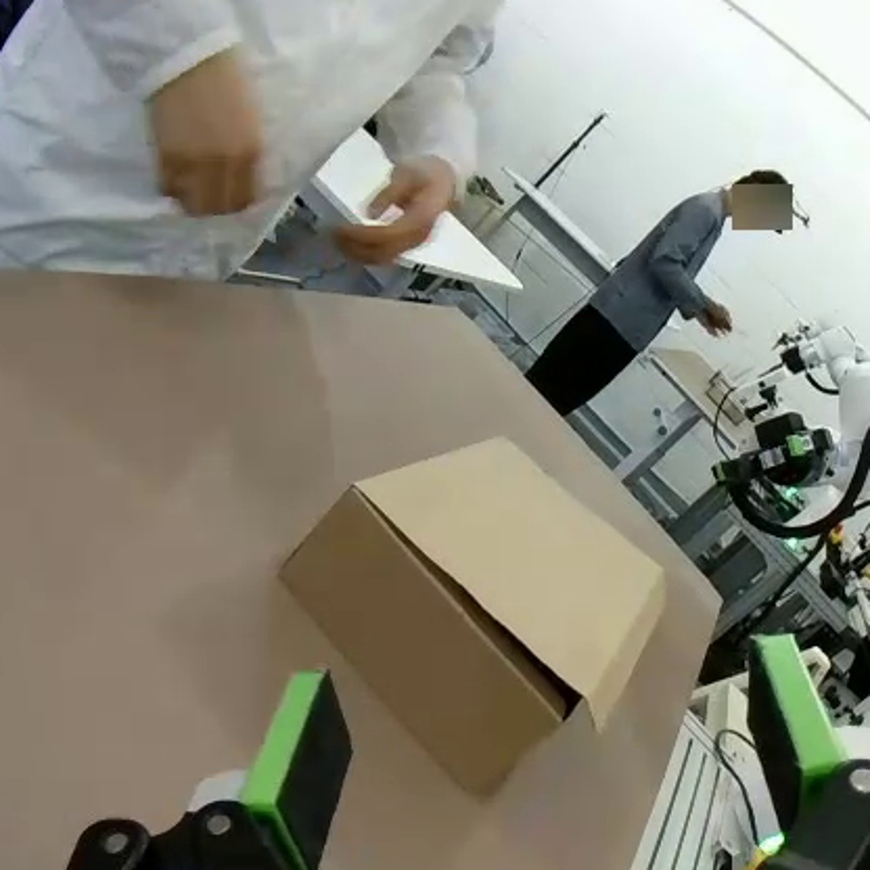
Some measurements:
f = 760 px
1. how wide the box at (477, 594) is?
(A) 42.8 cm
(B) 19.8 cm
B
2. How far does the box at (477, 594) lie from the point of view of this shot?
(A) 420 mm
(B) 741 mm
A
